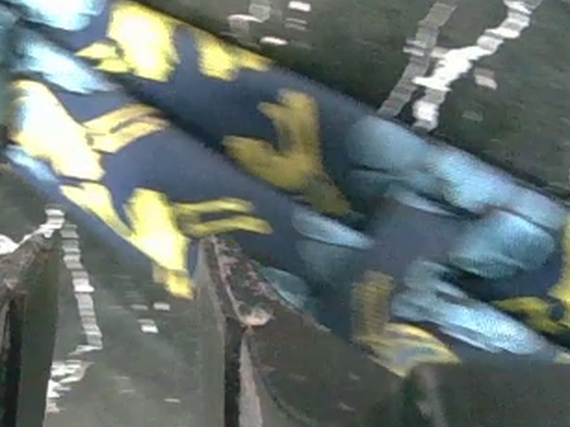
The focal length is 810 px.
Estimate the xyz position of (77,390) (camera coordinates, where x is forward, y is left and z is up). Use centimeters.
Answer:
(23.0, 6.0, -5.1)

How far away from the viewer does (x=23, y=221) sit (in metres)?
0.214

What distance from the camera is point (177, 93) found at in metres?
0.168

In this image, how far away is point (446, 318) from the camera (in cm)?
16.0

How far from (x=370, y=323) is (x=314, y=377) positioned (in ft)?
0.275

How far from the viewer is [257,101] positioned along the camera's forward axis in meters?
0.162

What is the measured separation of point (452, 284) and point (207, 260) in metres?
0.051

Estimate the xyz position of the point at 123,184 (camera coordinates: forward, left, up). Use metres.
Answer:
(0.173, 0.036, 0.006)

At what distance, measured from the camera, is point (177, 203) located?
0.556 ft

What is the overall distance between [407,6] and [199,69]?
0.043 metres

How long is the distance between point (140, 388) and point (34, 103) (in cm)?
8.5

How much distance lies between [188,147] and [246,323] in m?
0.074

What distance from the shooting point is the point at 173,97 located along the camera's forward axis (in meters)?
0.168

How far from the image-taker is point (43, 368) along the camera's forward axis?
13.3 centimetres

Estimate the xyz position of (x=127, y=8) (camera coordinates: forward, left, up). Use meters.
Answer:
(0.165, 0.034, 0.043)

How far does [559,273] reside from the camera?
0.494 ft

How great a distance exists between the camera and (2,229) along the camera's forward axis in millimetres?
218

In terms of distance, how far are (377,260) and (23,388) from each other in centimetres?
7.5
